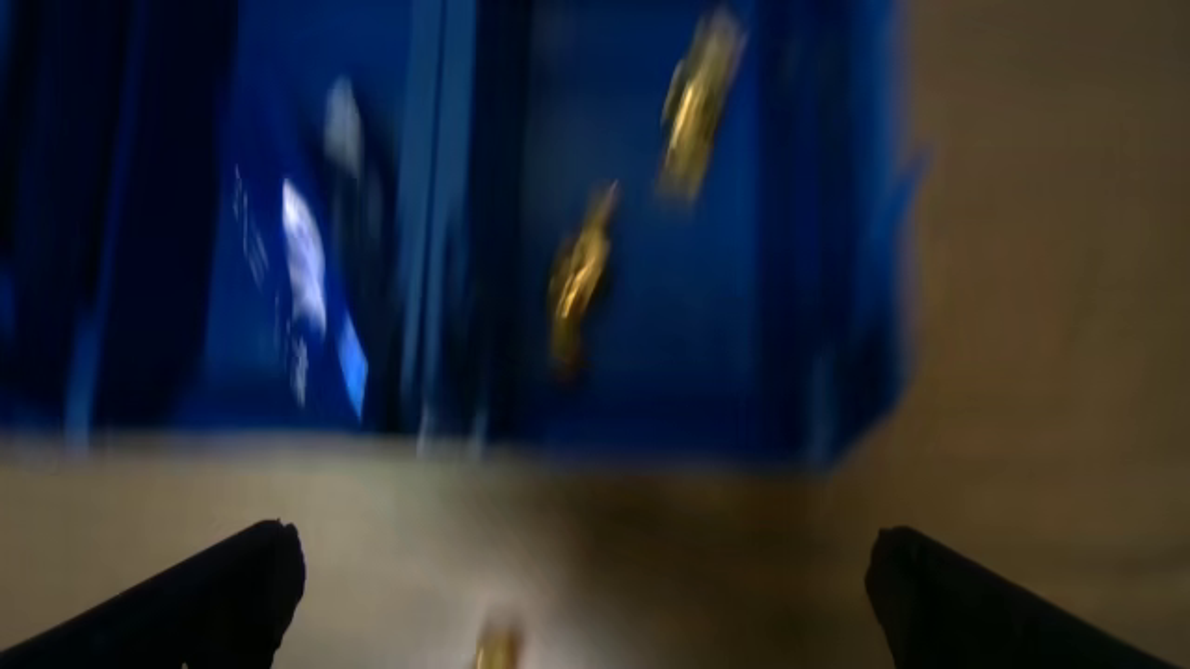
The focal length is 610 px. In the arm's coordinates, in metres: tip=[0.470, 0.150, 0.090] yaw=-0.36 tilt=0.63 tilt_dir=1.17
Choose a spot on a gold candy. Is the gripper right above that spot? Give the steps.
Gold candy: at (703, 73)
Where the gripper would land: (584, 476)
Offset right in the picture ≈ 0.039 m
Offset up in the picture ≈ 0.142 m
Picture right, in the arm's axes = (cos(yaw), sin(yaw)) = (cos(-0.36), sin(-0.36)) = (0.936, -0.352)
Picture up, in the arm's axes = (-sin(yaw), cos(yaw)) = (0.352, 0.936)
Move = offset right × picture right + offset up × picture up = 0.039 × (0.936, -0.352) + 0.142 × (0.352, 0.936) = (0.086, 0.119) m
Target = tip + move = (0.470, 0.150) + (0.086, 0.119) = (0.556, 0.269) m
Distance to move = √(0.086² + 0.119²) = 0.147 m
Lined up (within 0.02 m)? 0.147 ≥ 0.02, so no
